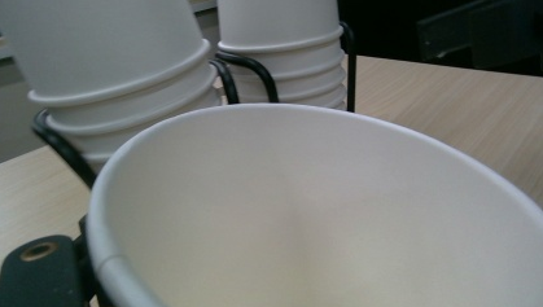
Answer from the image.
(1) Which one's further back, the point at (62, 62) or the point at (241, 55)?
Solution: the point at (241, 55)
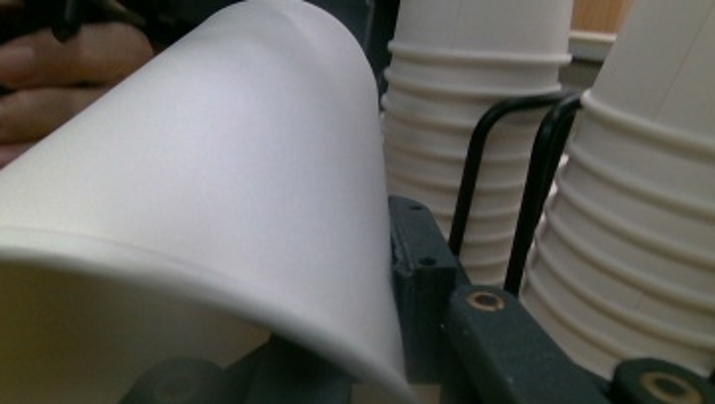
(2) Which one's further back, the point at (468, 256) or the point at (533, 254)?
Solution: the point at (468, 256)
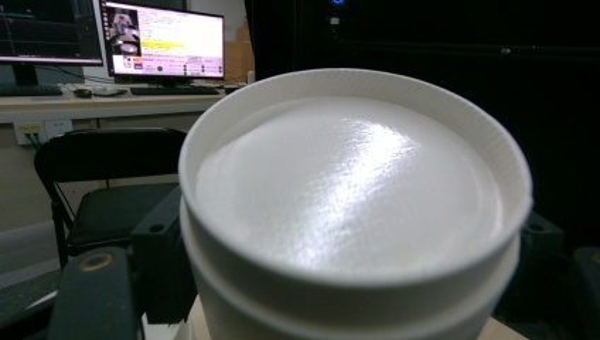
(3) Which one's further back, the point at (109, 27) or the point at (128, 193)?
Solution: the point at (109, 27)
